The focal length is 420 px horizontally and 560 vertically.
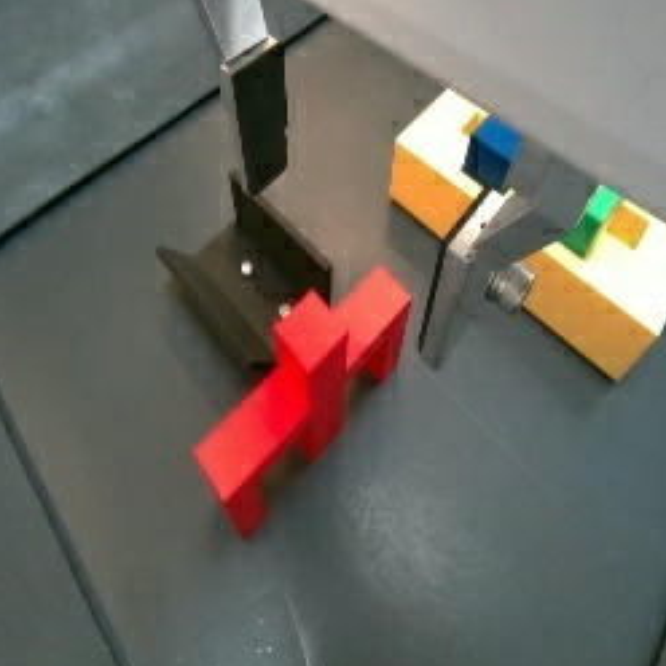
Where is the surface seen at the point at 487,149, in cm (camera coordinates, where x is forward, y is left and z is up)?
(33.6, -12.3, 11.0)

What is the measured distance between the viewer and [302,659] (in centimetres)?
25.2

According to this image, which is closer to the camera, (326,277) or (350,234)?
(326,277)

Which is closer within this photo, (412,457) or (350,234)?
(412,457)

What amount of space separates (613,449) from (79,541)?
1.258 ft

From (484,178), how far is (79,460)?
14.07 inches

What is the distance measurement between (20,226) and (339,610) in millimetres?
398

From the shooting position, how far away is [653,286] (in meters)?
0.308

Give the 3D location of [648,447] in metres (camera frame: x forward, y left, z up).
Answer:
(0.314, -0.233, -0.063)

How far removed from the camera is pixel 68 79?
0.408 m

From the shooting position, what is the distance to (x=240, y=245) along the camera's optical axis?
38.1 centimetres

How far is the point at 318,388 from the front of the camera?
24.1 centimetres

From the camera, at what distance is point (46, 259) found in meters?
0.380

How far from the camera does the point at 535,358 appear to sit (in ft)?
1.131

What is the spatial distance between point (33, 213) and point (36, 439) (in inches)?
7.51

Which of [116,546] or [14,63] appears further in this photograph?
[14,63]

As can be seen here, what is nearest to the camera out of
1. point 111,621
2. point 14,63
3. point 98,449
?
point 111,621

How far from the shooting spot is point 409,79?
0.506 metres

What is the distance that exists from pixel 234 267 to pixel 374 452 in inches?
6.79

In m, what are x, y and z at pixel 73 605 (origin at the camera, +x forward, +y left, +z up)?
(0.250, 0.159, -0.126)

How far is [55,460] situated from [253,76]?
0.897 ft

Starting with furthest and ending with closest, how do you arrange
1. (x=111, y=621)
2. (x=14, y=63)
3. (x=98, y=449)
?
(x=14, y=63) → (x=98, y=449) → (x=111, y=621)

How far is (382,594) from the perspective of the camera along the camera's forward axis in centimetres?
26.8
